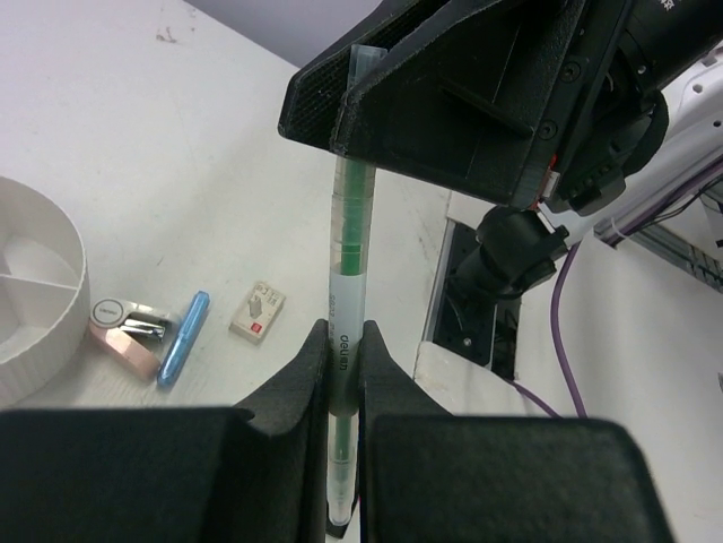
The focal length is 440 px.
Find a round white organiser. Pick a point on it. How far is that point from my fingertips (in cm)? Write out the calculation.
Where the fingertips would meet: pixel (344, 347), depth ≈ 14.8 cm
Round white organiser: pixel (36, 351), depth ≈ 25.8 cm
Forward = object depth − fingertip depth = 25.8 − 14.8 = 11.0 cm
Right of the fingertips ≈ -18.8 cm
Down from the fingertips ≈ 2.1 cm
Straight-line distance = √(forward² + right² + down²) = √(11.0² + (-18.8)² + 2.1²) = 21.9 cm
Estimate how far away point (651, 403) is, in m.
0.589
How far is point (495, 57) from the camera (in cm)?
12.5
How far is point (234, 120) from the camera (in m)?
0.545
